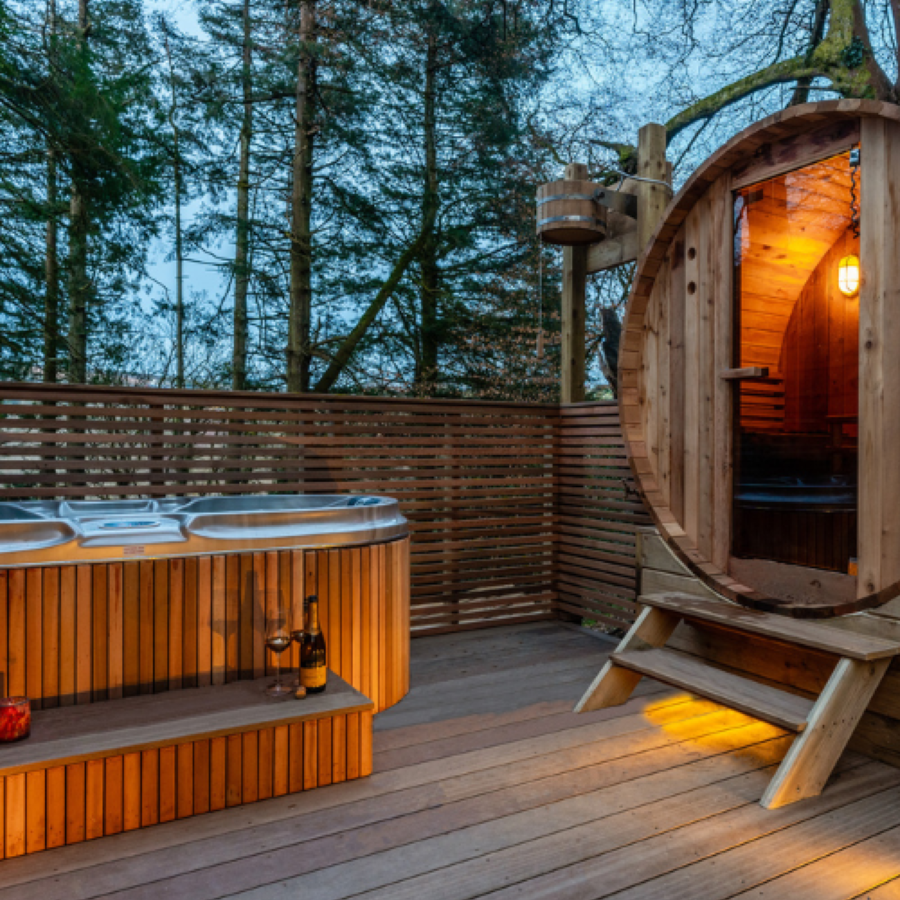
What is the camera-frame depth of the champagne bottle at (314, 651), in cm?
255.1
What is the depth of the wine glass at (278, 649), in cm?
255.9
